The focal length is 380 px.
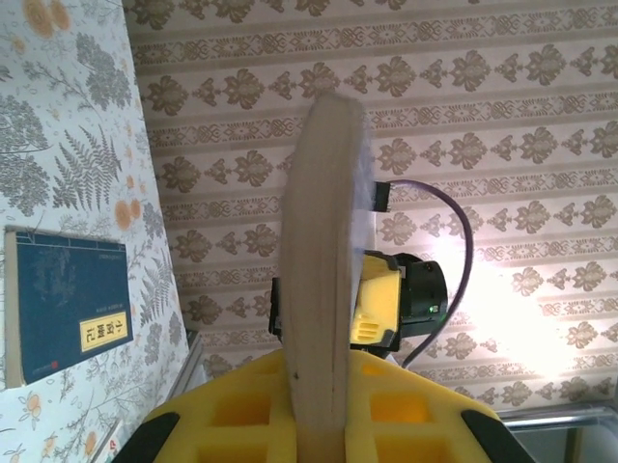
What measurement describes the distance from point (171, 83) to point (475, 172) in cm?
58.3

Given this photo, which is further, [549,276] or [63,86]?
[549,276]

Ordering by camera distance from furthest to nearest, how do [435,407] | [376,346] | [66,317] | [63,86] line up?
[63,86]
[66,317]
[376,346]
[435,407]

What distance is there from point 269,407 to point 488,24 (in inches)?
30.18

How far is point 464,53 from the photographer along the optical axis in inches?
25.92

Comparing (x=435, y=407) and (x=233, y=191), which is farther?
(x=233, y=191)

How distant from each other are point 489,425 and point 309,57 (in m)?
0.683

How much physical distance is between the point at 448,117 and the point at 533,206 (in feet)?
0.833

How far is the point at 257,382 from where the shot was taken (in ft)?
0.241

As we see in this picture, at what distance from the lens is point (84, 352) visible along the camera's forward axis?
1.255ft

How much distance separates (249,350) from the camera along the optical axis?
0.808 metres

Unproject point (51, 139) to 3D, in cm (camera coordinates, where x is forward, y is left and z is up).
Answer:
(37.8, 26.5, 9.4)

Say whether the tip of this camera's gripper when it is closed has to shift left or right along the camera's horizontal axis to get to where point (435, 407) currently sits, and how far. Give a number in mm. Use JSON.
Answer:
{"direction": "right", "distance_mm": 19}

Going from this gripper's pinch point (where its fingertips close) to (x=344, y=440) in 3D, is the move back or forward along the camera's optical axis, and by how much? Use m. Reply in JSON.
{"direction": "back", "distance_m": 0.033}

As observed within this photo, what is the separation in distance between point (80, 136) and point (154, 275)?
247 mm

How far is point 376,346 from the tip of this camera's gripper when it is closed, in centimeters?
15.8

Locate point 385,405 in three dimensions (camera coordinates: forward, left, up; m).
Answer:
(0.071, -0.014, -0.033)

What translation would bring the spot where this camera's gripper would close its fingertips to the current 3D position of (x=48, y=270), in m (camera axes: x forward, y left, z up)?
(0.252, 0.246, -0.001)

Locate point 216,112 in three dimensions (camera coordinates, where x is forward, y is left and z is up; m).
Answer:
(0.672, 0.171, 0.215)

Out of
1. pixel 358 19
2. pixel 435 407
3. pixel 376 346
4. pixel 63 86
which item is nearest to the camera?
pixel 435 407

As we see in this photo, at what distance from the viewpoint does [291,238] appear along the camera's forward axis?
0.060m

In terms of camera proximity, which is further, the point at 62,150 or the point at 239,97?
the point at 239,97

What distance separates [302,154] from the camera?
0.061 m

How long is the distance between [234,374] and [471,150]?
72.8cm

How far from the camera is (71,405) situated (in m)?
0.376

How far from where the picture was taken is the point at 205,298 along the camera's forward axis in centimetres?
77.1

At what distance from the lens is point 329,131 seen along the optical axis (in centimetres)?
6.2
